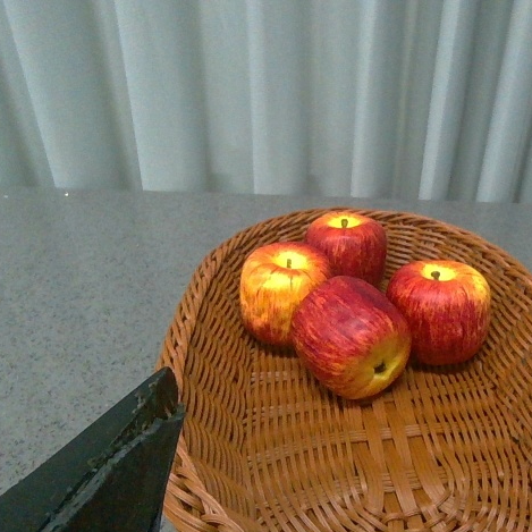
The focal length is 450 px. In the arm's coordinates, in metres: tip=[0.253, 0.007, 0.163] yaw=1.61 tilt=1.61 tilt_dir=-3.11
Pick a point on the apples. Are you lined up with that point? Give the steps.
Apples: pixel (353, 300)
Going straight down, the gripper lands: below the image
Offset right in the image ≈ 0.014 m
Offset up in the image ≈ 0.152 m
Image right, in the arm's axes = (cos(yaw), sin(yaw)) = (cos(1.61), sin(1.61)) = (-0.039, 0.999)
Image up, in the arm's axes = (-sin(yaw), cos(yaw)) = (-0.999, -0.039)
Move = offset right × image right + offset up × image up = 0.014 × (-0.039, 0.999) + 0.152 × (-0.999, -0.039) = (-0.152, 0.008) m
Target = tip + move = (0.253, 0.007) + (-0.152, 0.008) = (0.101, 0.015) m
Length of the move = √((-0.152)² + 0.008²) = 0.152 m
Lined up (within 0.02 m)? 0.152 ≥ 0.02, so no
